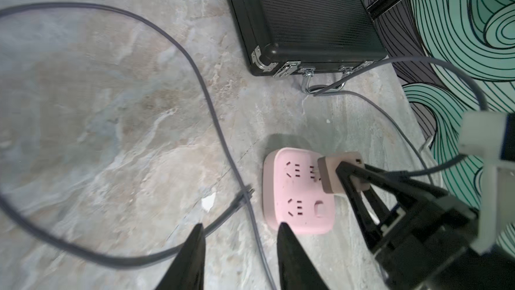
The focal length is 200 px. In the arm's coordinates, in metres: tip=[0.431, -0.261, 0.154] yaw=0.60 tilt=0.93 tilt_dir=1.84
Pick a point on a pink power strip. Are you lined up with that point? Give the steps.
Pink power strip: at (296, 203)
Going straight down, the gripper lands at: (190, 216)
Offset right in the picture: about 0.122 m
Offset up in the picture: about 0.011 m
Picture right, in the arm's axes = (cos(yaw), sin(yaw)) = (cos(0.60), sin(0.60)) = (0.825, 0.565)
Picture up, in the arm's axes = (-sin(yaw), cos(yaw)) = (-0.565, 0.825)
Move = offset right * picture right + offset up * picture up = 0.122 * (0.825, 0.565) + 0.011 * (-0.565, 0.825) = (0.094, 0.078) m
Target = tip + move = (0.431, -0.261) + (0.094, 0.078) = (0.525, -0.183) m
Distance to move = sqrt(0.094^2 + 0.078^2) = 0.122 m
Lined up (within 0.02 m)? 0.122 >= 0.02, so no
